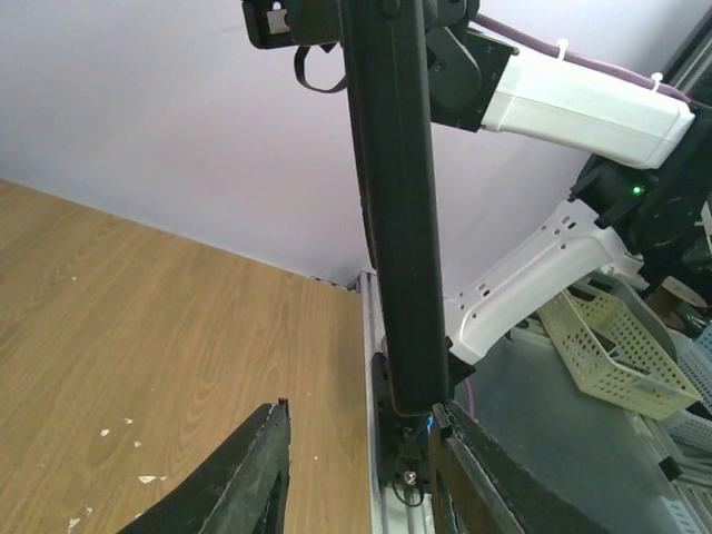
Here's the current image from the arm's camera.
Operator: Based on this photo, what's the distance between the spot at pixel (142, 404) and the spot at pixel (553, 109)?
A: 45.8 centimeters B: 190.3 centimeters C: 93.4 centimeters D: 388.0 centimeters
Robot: A
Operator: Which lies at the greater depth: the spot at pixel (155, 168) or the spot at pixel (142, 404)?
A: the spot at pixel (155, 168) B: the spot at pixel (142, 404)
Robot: A
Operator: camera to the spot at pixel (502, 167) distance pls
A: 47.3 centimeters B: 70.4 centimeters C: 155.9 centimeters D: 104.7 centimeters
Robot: B
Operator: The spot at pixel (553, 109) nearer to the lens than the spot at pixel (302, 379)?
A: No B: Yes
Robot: B
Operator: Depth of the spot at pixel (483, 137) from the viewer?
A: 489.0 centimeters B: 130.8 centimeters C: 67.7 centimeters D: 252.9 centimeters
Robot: C
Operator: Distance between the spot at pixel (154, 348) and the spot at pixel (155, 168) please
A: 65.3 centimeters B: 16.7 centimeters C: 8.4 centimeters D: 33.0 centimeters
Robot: D
